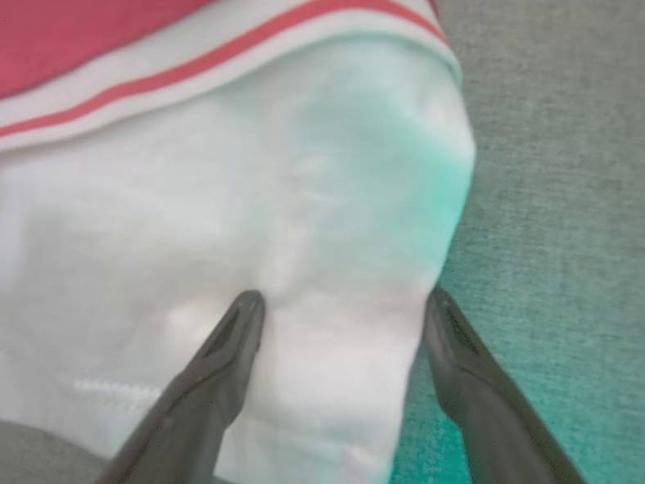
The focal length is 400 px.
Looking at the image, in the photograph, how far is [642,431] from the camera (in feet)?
0.280

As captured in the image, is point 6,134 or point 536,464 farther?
point 6,134

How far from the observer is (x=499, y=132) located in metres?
0.102

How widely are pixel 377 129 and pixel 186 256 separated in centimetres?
5.5

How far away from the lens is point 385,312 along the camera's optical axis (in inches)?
3.75

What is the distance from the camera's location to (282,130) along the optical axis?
3.84 inches

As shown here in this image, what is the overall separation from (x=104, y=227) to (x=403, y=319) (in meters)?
0.076

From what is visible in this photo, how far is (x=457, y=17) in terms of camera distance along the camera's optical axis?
111 millimetres

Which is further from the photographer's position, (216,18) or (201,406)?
(216,18)

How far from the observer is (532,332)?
3.63 inches

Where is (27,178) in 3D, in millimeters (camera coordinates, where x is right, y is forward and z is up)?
(-74, 103, 16)

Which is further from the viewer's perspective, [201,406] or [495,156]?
[495,156]

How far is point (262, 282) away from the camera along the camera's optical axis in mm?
101

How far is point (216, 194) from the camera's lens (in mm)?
102

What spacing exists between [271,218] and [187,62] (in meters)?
0.044

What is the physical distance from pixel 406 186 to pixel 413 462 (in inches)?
2.60

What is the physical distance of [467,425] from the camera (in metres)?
0.073

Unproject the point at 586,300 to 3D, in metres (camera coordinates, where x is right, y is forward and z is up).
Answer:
(0.062, 0.092, -0.014)

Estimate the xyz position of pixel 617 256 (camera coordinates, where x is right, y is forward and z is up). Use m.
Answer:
(0.070, 0.093, -0.003)

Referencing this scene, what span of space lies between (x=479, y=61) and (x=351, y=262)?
64mm

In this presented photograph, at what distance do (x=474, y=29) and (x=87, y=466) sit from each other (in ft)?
0.508
